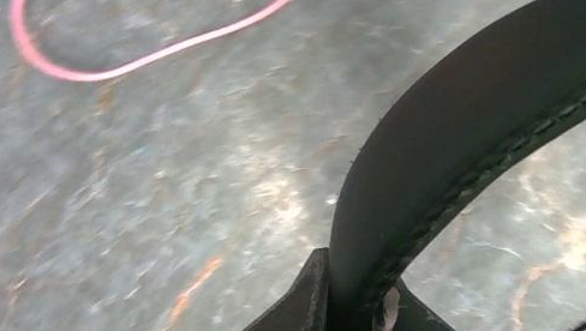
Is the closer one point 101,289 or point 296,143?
point 296,143

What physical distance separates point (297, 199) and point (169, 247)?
3.41 inches

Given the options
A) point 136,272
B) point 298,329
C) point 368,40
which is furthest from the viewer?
point 136,272

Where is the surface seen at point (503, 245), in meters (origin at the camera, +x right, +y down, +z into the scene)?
(0.136, 0.051, 0.319)

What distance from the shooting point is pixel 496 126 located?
7.7 cm

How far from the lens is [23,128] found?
0.335m

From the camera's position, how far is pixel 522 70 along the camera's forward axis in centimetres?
8.0

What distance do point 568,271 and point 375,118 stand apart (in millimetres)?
163

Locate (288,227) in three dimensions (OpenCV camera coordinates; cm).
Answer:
(-0.2, 3.9, 32.9)

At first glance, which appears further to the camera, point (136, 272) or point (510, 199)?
point (136, 272)

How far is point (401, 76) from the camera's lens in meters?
0.311

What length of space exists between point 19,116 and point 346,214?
0.291 meters

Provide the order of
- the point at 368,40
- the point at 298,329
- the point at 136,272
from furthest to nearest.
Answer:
the point at 136,272 > the point at 368,40 > the point at 298,329

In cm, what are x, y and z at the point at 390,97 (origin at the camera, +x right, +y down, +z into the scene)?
(6.0, -4.1, 31.3)

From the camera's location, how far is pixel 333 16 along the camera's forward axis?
0.310 meters

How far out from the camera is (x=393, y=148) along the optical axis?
9.4 centimetres

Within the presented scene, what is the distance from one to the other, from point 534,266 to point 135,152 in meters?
0.263

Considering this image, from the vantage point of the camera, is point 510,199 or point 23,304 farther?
point 23,304

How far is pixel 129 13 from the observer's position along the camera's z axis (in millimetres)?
320

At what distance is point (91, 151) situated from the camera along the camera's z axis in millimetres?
334

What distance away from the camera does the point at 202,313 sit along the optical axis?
0.342 meters

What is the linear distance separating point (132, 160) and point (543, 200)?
10.15 inches

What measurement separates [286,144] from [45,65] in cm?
14.8
